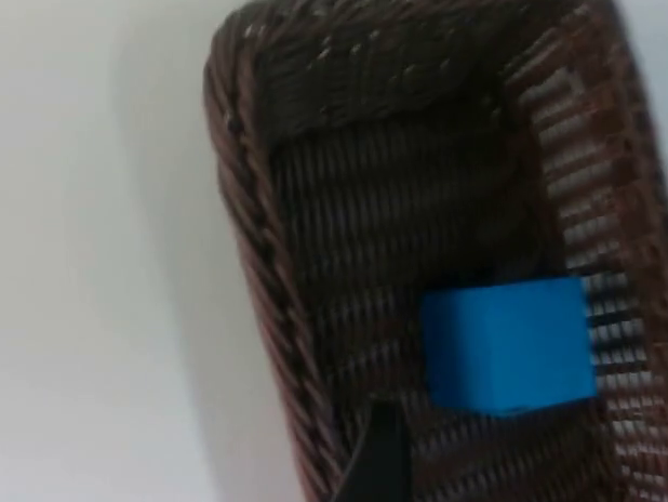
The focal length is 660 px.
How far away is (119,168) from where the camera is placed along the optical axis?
285mm

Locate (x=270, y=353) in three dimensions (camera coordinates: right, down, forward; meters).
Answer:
(-0.022, 0.036, 0.230)

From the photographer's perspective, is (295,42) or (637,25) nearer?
(295,42)

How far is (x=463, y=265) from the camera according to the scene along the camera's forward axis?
1.070 feet

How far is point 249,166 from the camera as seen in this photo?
0.765 ft

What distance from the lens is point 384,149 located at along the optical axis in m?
0.32

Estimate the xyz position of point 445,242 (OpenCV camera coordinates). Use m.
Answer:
(0.055, -0.004, 0.324)

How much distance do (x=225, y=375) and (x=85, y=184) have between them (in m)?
0.10

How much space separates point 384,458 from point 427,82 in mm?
240

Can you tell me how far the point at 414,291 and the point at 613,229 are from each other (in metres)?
0.10

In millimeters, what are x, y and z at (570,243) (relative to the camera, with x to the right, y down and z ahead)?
(116, -3, 325)

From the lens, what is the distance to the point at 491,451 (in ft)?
1.04

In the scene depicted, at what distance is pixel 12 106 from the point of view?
27.3 cm

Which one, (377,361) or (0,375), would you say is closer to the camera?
(0,375)

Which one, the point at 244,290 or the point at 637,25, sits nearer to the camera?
the point at 244,290

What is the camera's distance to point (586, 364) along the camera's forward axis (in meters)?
0.28

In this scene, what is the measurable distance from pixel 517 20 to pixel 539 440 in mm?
199

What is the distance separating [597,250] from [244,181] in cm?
17.8

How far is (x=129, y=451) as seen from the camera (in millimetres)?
274

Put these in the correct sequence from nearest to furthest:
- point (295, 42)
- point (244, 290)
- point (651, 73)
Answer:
point (295, 42) → point (244, 290) → point (651, 73)

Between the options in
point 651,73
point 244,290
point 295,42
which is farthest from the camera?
point 651,73

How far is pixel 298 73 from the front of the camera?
0.26 metres

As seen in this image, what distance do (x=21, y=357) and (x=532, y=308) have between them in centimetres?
20.5
